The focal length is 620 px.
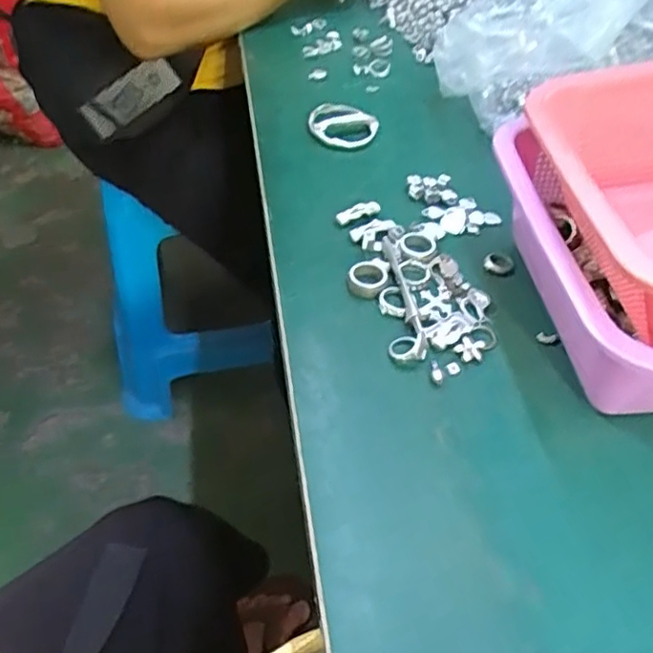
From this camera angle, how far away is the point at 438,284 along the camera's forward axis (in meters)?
0.422

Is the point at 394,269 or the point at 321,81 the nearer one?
the point at 394,269

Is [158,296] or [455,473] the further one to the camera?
[158,296]

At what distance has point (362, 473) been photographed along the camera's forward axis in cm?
32.7

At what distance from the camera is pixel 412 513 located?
31.2 centimetres

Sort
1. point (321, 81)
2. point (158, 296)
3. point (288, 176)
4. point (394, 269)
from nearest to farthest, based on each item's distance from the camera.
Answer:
1. point (394, 269)
2. point (288, 176)
3. point (321, 81)
4. point (158, 296)

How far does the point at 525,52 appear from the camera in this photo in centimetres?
53.1

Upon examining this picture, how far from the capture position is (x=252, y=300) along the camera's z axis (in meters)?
1.311

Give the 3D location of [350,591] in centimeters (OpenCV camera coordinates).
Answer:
(1.1, 12.0, 28.2)

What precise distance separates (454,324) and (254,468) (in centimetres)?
91.1

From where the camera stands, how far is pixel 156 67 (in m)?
0.765

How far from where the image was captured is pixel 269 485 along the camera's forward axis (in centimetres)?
123.5

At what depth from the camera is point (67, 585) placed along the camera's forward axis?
1.527ft

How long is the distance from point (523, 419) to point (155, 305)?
83.8 centimetres

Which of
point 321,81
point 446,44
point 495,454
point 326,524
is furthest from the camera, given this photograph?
point 321,81

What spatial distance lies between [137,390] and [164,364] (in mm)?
95

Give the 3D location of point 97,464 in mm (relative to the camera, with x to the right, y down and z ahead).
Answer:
(-421, 254, 1148)

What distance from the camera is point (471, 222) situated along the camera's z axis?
18.61 inches

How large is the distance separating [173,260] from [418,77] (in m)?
0.751

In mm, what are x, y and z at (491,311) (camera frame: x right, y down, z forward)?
(108, -10, 410)

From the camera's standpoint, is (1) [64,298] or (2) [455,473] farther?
(1) [64,298]

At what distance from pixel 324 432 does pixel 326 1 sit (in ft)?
1.999

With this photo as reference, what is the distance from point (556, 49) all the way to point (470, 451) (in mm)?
382
